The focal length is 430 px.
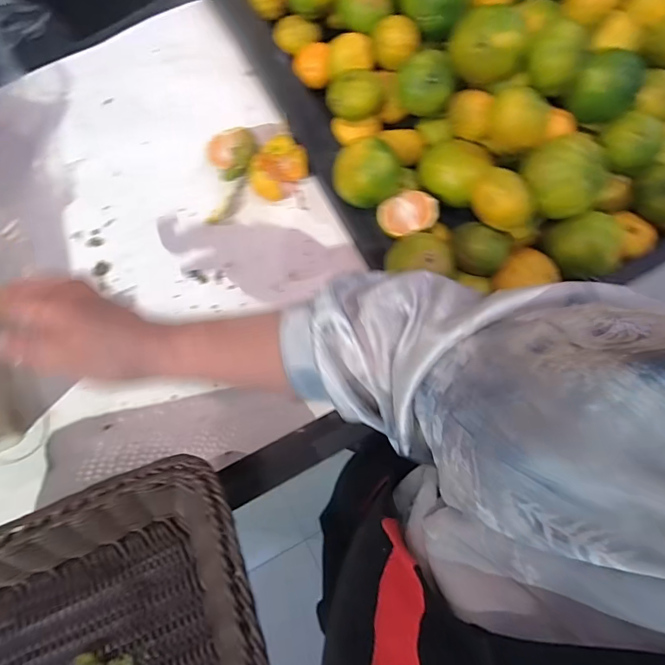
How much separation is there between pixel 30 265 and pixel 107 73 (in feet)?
0.955

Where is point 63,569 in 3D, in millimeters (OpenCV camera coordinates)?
(-231, 198, 376)

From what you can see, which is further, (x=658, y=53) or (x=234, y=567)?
(x=658, y=53)

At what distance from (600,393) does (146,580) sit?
400 mm

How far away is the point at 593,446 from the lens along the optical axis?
14.0 centimetres

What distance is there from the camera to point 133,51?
0.558 m

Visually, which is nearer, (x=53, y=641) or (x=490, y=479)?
(x=490, y=479)

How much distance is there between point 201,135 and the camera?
536mm

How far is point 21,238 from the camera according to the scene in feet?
1.732

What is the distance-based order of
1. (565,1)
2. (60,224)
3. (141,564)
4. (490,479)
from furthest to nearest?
(60,224) > (565,1) > (141,564) > (490,479)

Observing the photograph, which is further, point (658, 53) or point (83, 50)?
point (83, 50)

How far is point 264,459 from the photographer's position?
47.4 centimetres

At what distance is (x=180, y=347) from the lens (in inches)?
11.83

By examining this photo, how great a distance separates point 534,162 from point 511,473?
34.9 cm

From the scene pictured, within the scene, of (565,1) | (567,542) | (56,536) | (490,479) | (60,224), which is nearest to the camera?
(567,542)

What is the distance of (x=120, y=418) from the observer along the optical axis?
19.32 inches

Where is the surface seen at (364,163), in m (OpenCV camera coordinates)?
(0.031, -0.174, 0.424)

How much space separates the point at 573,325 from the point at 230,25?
0.615m

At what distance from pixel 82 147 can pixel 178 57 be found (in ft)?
0.608

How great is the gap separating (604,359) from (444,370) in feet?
0.371

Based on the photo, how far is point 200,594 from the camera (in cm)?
39.6

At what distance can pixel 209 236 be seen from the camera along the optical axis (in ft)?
1.670

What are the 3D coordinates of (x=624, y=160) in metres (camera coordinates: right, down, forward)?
(0.311, -0.188, 0.465)
